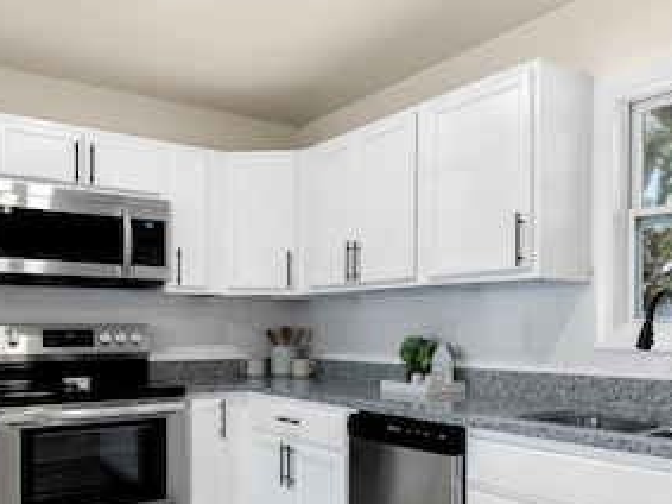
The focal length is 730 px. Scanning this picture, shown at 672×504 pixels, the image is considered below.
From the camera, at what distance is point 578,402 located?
277 cm

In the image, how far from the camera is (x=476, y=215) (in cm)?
297

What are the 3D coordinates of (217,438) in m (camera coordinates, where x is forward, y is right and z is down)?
(3.84, -0.60, 0.97)

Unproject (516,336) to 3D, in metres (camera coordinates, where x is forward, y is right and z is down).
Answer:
(3.14, 0.80, 0.37)

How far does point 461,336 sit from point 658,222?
1.12 meters

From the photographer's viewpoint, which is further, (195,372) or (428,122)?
(195,372)

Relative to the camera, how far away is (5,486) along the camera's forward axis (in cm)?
330

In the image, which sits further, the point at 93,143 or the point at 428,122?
the point at 93,143

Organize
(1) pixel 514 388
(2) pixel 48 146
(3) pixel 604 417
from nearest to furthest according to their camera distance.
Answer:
1. (3) pixel 604 417
2. (1) pixel 514 388
3. (2) pixel 48 146

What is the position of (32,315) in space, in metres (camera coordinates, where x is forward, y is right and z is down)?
(4.08, -1.55, 0.35)

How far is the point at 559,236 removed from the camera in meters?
2.73

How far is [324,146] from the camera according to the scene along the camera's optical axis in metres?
4.08

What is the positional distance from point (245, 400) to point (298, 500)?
72cm

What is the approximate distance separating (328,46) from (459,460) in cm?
214

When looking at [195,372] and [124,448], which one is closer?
[124,448]

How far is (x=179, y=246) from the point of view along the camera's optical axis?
420 centimetres

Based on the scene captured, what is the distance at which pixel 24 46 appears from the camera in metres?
3.87

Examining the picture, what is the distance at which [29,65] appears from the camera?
13.6 ft

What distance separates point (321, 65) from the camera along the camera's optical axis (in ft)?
12.9

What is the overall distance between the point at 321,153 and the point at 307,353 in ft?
4.35

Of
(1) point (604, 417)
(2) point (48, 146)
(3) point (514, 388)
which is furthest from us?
(2) point (48, 146)

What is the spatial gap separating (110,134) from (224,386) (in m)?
1.42

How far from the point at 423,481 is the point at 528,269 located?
34.6 inches
